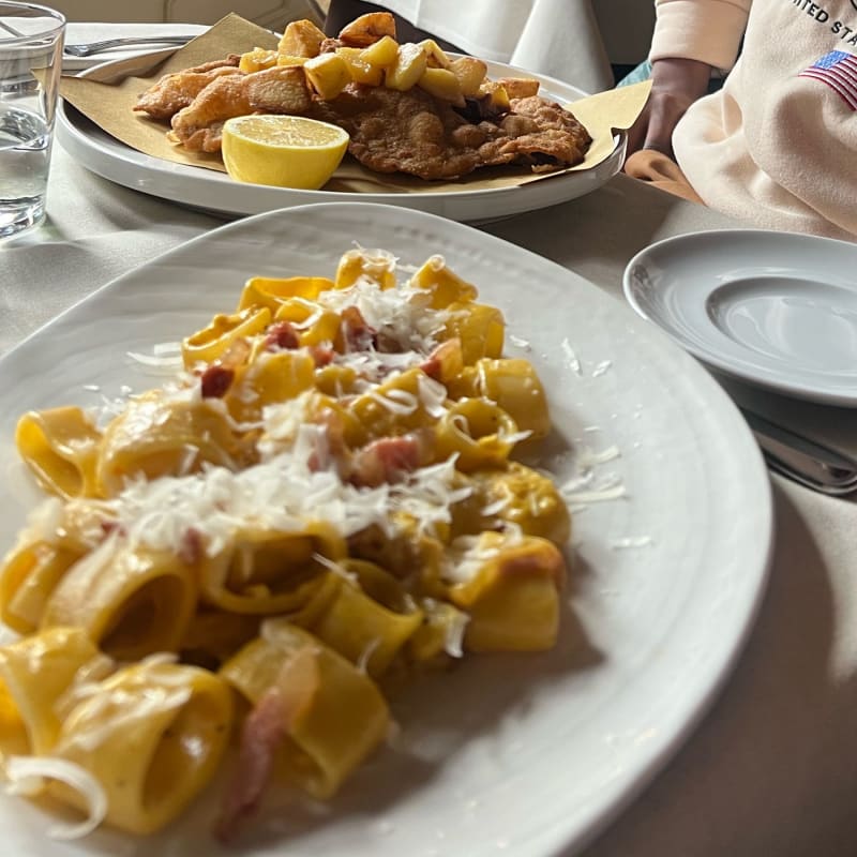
Prompt: Which one is closer to the lens, the brown parchment paper or the fork at pixel (123, 43), in this image?
Response: It's the brown parchment paper.

Prompt: Quick question, how long is the white plate at pixel (267, 199) in cm? Roughly is fine.
Response: About 28 cm.

Prompt: Need the lemon half's length. Use cm. Roughly is fine.
Response: My estimate is 6 cm.

Prompt: Let me know the depth of the white plate at pixel (267, 199). Use cm. Roughly is fine.
Response: The camera is 80 cm from the white plate at pixel (267, 199).

